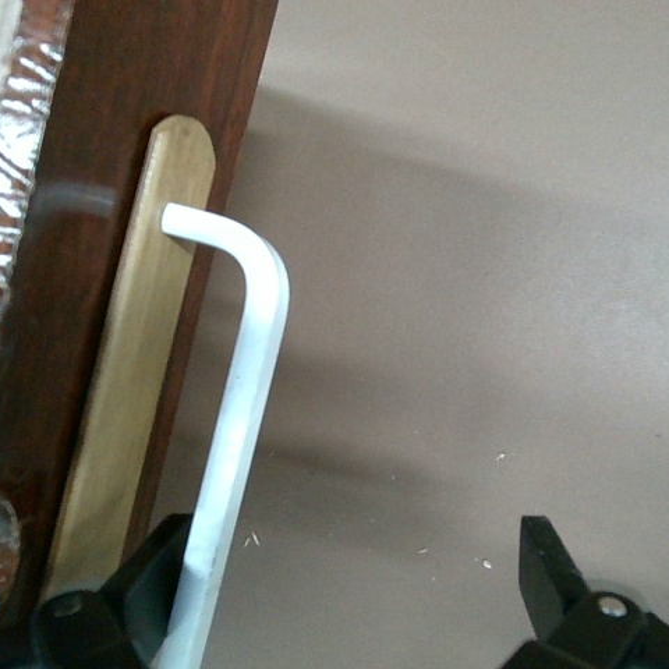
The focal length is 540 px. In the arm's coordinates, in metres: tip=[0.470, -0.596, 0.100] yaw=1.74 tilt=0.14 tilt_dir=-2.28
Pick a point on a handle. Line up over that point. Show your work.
Handle: at (237, 418)
Spot straight below the gripper: (393, 467)
Error right in the picture ≈ -0.020 m
Error up in the picture ≈ 0.045 m
Picture right, in the arm's axes = (cos(yaw), sin(yaw)) = (cos(1.74), sin(1.74)) = (-0.168, 0.986)
Picture up, in the arm's axes = (-sin(yaw), cos(yaw)) = (-0.986, -0.168)
Move = error right × picture right + error up × picture up = -0.020 × (-0.168, 0.986) + 0.045 × (-0.986, -0.168) = (-0.041, -0.027) m
New position = tip + move = (0.470, -0.596) + (-0.041, -0.027) = (0.429, -0.623) m
Length of the move = √((-0.041)² + (-0.027)²) = 0.049 m
Lined up before the move (within 0.02 m)? 0.049 ≥ 0.02, so no
